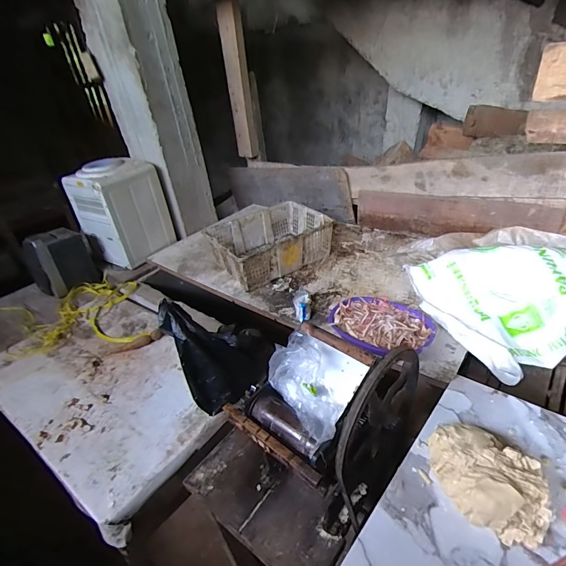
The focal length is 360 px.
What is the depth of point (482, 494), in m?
0.467
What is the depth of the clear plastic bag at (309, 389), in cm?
65.6
